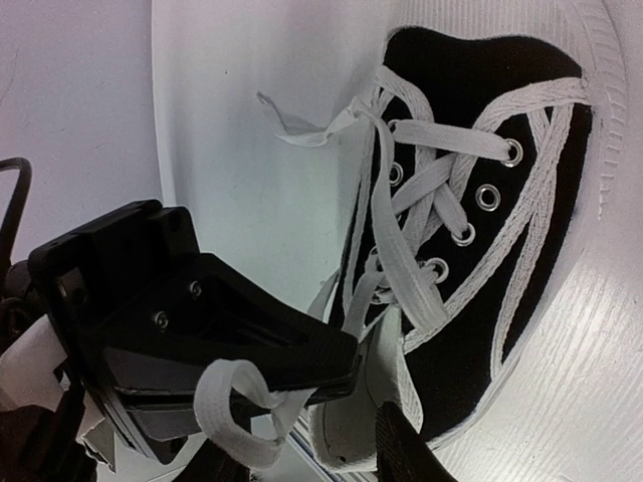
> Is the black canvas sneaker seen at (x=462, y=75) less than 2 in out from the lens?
No
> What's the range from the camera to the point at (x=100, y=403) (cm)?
11.1 cm
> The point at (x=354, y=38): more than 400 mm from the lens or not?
No
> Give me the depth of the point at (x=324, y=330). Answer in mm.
109 mm
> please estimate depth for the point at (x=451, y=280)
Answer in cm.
10.5 cm
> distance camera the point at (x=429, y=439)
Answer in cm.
12.0 cm
